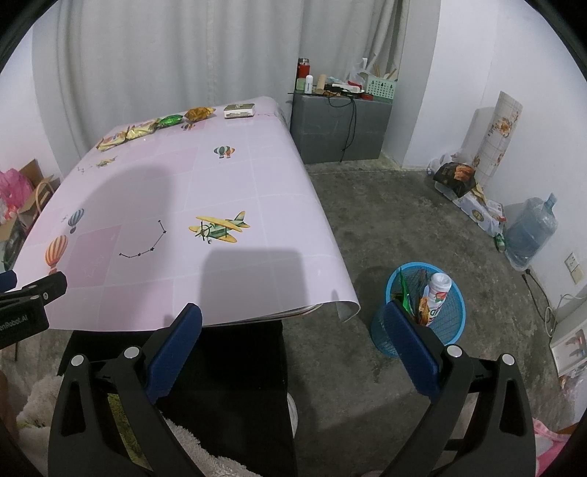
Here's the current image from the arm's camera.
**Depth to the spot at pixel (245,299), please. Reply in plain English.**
The spot at pixel (245,299) lies at roughly 19.0 cm from the camera.

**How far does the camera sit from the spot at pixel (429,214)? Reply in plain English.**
As far as I can tell, the spot at pixel (429,214) is 102.7 cm from the camera.

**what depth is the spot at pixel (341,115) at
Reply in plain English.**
The z-distance from the camera to the spot at pixel (341,115) is 103.6 cm.

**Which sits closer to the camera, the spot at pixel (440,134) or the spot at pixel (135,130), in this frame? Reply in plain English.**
When the spot at pixel (440,134) and the spot at pixel (135,130) are compared by distance to the camera, the closer is the spot at pixel (135,130).

